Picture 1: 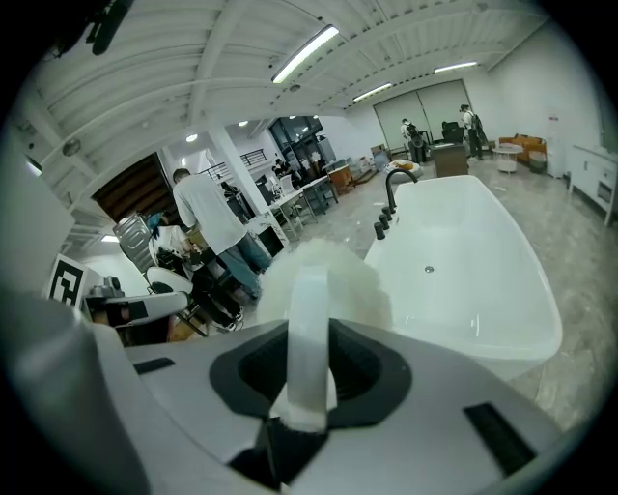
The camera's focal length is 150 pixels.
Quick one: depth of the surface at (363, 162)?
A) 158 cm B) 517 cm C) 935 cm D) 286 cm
B)
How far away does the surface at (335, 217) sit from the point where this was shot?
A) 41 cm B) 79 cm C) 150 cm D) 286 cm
D)
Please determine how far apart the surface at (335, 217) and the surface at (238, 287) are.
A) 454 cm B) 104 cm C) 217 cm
C)
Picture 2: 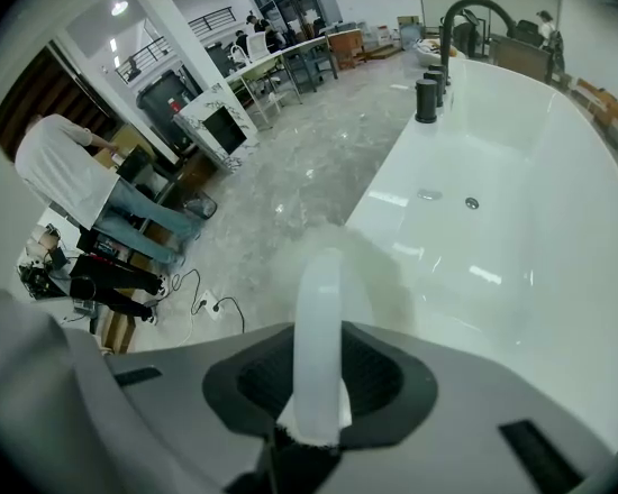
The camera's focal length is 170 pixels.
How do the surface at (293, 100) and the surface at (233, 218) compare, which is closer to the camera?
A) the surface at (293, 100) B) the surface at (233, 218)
B)
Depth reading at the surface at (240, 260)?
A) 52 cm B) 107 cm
B)
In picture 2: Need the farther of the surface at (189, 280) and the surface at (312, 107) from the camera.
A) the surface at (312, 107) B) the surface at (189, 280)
A)
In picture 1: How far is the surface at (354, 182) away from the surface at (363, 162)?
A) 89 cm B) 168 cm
B)
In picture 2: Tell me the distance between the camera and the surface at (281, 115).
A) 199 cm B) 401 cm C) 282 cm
A)
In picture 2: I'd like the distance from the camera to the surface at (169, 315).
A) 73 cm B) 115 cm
B)
